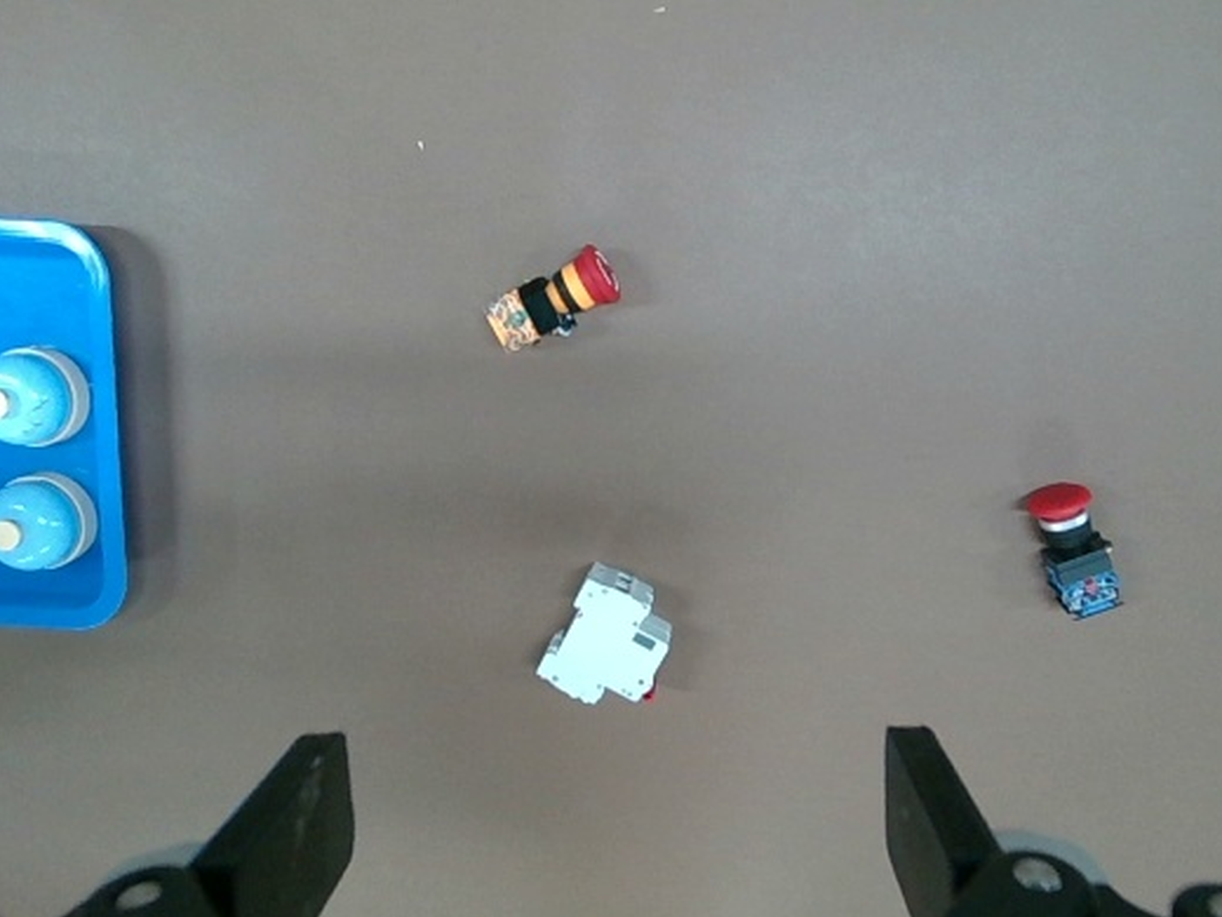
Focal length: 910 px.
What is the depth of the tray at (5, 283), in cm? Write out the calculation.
Physical size ≈ 26.2 cm
Edge pixels: (24, 222), (24, 624)
Apparent size = 624 - 222 = 402 px
Depth = focal length * physical size / apparent size = 910 * 26.2 / 402 = 59.3 cm
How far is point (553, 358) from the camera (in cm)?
57.8
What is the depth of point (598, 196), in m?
0.559
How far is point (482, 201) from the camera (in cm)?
56.4
